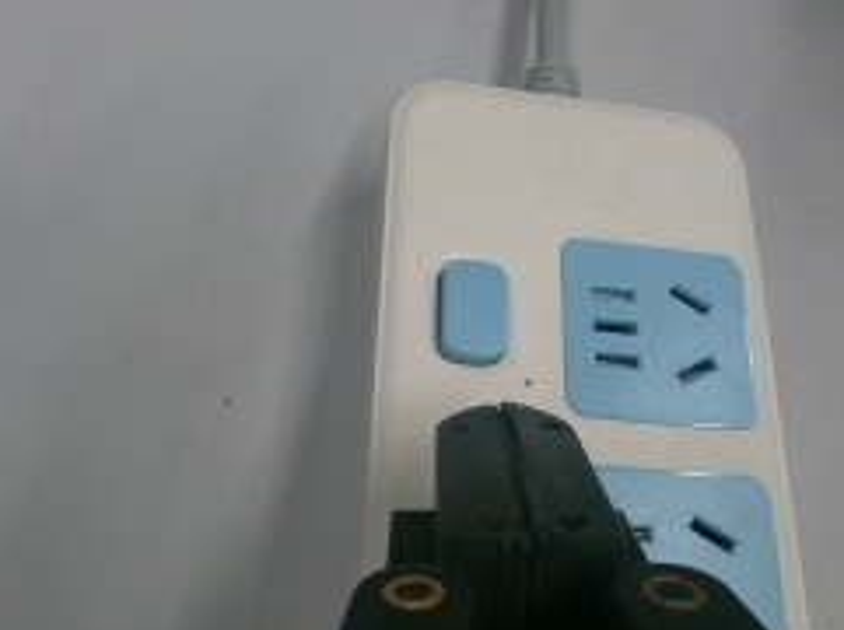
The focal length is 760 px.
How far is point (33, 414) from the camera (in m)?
0.14
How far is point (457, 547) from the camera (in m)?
0.08
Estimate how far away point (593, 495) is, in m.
0.08
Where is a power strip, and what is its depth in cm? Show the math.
Location: (572, 306)
Edges: (379, 360), (770, 384)
Size in pixels = √((770 − 379)² + (384 − 360)²) = 392 px
Real size ≈ 6.8 cm
Distance = focal length × real size / size in pixels = 760 × 6.8 / 392 = 13.2 cm
